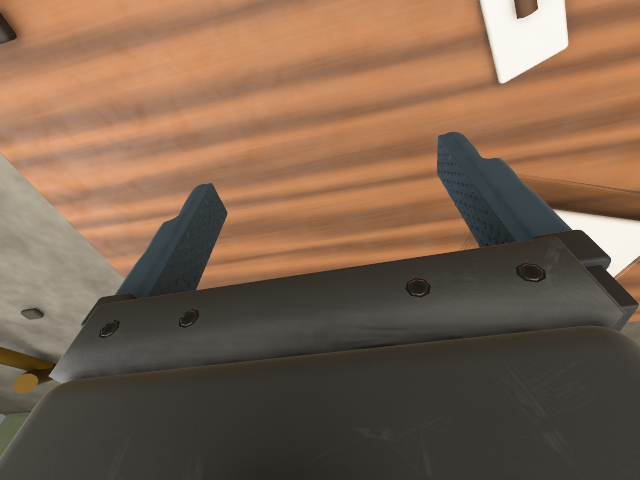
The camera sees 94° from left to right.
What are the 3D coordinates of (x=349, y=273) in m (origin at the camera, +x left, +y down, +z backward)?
(-0.007, 0.007, -0.066)

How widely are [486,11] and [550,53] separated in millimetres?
77

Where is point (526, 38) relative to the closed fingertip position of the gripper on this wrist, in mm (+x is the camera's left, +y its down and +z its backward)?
(-185, -151, -119)

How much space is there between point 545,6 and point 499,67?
50 mm

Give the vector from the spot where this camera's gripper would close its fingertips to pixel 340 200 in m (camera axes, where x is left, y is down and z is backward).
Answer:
(-0.026, -0.021, -0.245)

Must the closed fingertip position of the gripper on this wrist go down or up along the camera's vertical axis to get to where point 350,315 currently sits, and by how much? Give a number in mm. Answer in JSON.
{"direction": "down", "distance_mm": 46}

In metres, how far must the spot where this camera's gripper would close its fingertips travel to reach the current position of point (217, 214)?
0.057

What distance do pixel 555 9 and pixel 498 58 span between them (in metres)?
0.050

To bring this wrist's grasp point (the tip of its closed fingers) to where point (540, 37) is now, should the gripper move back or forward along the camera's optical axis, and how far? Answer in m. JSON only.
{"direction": "forward", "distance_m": 0.119}

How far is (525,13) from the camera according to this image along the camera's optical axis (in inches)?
9.86

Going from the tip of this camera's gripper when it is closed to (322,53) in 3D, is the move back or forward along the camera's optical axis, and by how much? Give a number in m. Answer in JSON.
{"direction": "forward", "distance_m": 0.135}

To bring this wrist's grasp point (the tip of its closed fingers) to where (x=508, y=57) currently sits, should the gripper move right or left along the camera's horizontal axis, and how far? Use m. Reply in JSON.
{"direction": "right", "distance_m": 0.175}

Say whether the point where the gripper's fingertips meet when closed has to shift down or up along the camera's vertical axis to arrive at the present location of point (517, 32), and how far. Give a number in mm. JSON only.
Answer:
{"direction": "up", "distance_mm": 154}

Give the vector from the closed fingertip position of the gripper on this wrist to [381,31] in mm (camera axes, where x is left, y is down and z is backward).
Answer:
(-55, -160, -123)

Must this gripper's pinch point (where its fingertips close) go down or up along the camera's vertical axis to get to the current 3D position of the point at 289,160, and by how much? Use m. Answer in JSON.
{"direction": "up", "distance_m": 0.064}

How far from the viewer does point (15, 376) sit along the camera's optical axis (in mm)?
2369

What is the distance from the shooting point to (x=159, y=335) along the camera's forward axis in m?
0.065

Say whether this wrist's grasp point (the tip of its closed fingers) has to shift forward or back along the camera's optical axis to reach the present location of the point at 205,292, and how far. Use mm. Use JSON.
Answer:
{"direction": "back", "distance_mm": 77}

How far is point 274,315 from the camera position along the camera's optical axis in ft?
0.205

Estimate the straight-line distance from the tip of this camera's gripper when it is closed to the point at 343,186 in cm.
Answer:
23.5
